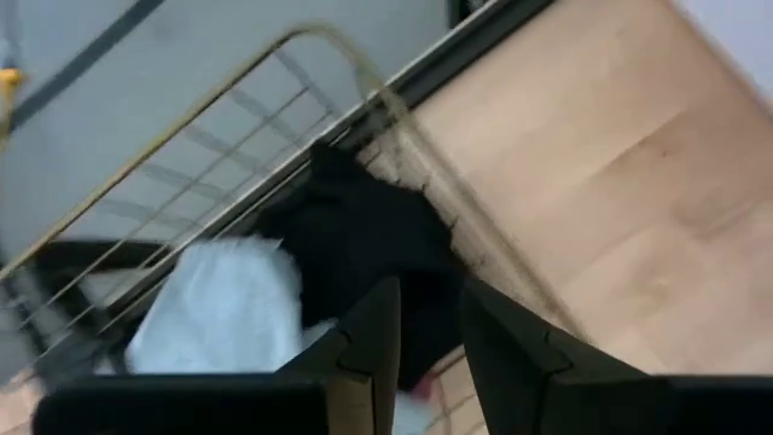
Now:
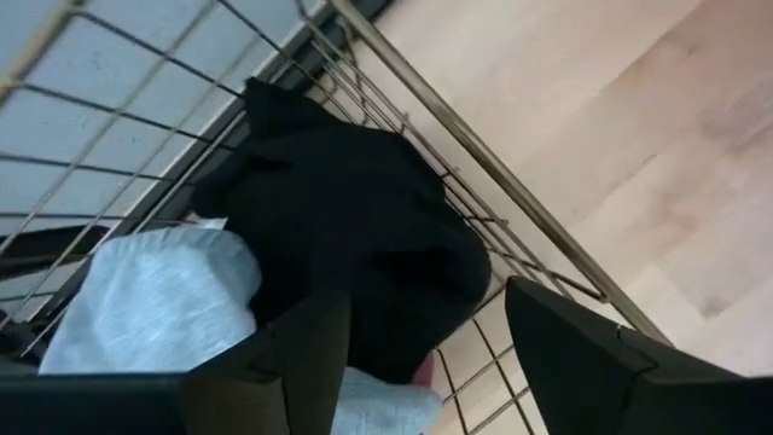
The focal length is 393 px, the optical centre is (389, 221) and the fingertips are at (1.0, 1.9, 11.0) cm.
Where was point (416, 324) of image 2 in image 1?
[416, 340]
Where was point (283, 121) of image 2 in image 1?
[338, 171]
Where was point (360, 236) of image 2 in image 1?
[381, 261]
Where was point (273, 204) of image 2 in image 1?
[322, 230]
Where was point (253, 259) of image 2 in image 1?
[299, 270]
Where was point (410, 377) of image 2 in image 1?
[410, 388]
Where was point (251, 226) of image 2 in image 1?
[301, 244]
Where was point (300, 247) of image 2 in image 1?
[336, 265]
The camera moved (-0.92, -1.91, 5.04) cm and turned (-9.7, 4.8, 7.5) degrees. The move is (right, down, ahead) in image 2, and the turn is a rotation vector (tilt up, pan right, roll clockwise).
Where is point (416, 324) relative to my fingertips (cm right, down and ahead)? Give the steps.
Match in image 1: (416, 340)
Lens distortion: small
With the camera's turn undone = (416, 340) rotated by (9.7, -4.8, -7.5) degrees = (393, 268)
Disparity in y = 268 − 324 = -56 px
Pixels from centre = 268 − 221 = 47 px
Depth = (focal length × move down − pixels from centre × move ahead) ÷ disparity = (393 × (-1.91) − 47 × 5.04) ÷ (-56) = (-750.63 − 236.88) ÷ (-56) = -987.51 ÷ (-56) = 17.6 cm
Right of the camera = (x − centre x) × depth ÷ focal length = (416 − 389) × 17.6 ÷ 393 = 1.2 cm
Down from the camera = (y − centre y) × depth ÷ focal length = (324 − 221) × 17.6 ÷ 393 = 4.6 cm
Offset = (right, down, depth) − fingertips = (1.2, 4.6, 17.6) − (1.0, 1.9, 11.0) = (0.2, 2.7, 6.6) cm
Between the fingers? no
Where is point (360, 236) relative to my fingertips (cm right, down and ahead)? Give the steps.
Match in image 1: (381, 261)
Lens distortion: small
With the camera's turn undone = (381, 261) rotated by (9.7, -4.8, -7.5) degrees = (349, 197)
Disparity in y = 197 − 236 = -39 px
Pixels from centre = 197 − 221 = -24 px
Depth = (focal length × move down − pixels from centre × move ahead) ÷ disparity = (393 × (-1.91) − (-24) × 5.04) ÷ (-39) = (-750.63 − (-120.96)) ÷ (-39) = -629.67 ÷ (-39) = 16.1 cm
Right of the camera = (x − centre x) × depth ÷ focal length = (360 − 389) × 16.1 ÷ 393 = -1.2 cm
Down from the camera = (y − centre y) × depth ÷ focal length = (236 − 221) × 16.1 ÷ 393 = 0.6 cm
Offset = (right, down, depth) − fingertips = (-1.2, 0.6, 16.1) − (1.0, 1.9, 11.0) = (-2.2, -1.3, 5.1) cm
Between the fingers? no
